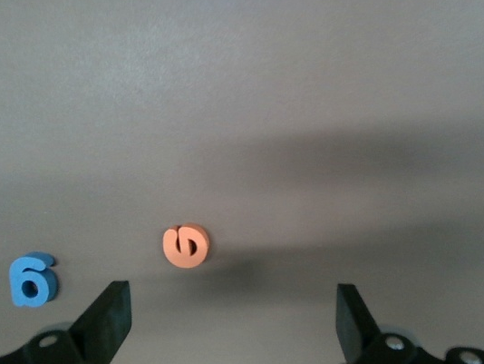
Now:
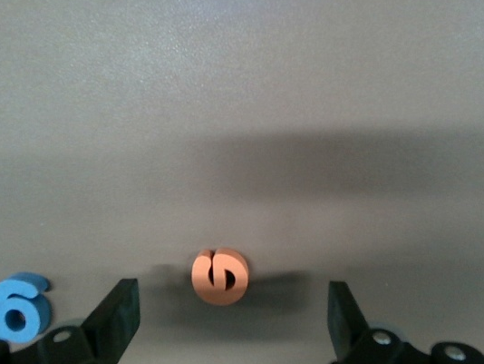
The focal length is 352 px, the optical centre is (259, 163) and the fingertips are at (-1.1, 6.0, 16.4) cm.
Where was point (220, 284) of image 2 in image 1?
[185, 251]
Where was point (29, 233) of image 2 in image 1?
[36, 220]
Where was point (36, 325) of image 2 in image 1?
[46, 292]
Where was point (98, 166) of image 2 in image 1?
[86, 164]
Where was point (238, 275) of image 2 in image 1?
[199, 243]
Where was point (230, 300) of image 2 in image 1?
[195, 263]
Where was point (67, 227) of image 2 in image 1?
[65, 214]
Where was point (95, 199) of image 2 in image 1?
[85, 190]
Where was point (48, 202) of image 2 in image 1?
[49, 195]
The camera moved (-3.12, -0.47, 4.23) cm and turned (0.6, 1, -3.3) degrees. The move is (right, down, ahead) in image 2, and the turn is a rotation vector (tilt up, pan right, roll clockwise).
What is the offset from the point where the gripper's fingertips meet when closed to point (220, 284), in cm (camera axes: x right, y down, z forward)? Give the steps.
In image 1: (185, 251)
Lens distortion: small
Without the rotation = (185, 251) rotated by (-0.6, -1, 3.3) degrees = (173, 251)
Parallax in x = 173 - 220 = -47 px
Pixels from centre = 173 - 259 = -86 px
Depth = (focal length * move right - pixels from centre * move ahead) / parallax = (352 * (-3.12) - (-86) * 4.23) / (-47) = (-1098.24 - (-363.78)) / (-47) = -734.46 / (-47) = 15.6 cm
Right of the camera = (x - centre x) * depth / focal length = (220 - 259) * 15.6 / 352 = -1.7 cm
Down from the camera = (y - centre y) * depth / focal length = (284 - 163) * 15.6 / 352 = 5.4 cm
Offset = (right, down, depth) - fingertips = (-1.7, 5.4, 15.6) - (-1.1, 6.0, 16.4) = (-0.6, -0.6, -0.8) cm
Between the fingers? yes
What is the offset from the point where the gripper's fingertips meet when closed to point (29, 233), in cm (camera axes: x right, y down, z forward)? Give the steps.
In image 1: (36, 220)
Lens distortion: small
Without the rotation = (36, 220) rotated by (-0.6, -1, 3.3) degrees = (24, 211)
Parallax in y = 211 - 233 = -22 px
Pixels from centre = 211 - 163 = 48 px
Depth = (focal length * move down - pixels from centre * move ahead) / parallax = (352 * (-0.47) - 48 * 4.23) / (-22) = (-165.44 - 203.04) / (-22) = -368.48 / (-22) = 16.7 cm
Right of the camera: about -11.1 cm
Down from the camera: about 3.4 cm
Offset = (right, down, depth) - fingertips = (-11.1, 3.4, 16.7) - (-1.1, 6.0, 16.4) = (-10.0, -2.6, 0.3) cm
Between the fingers? no
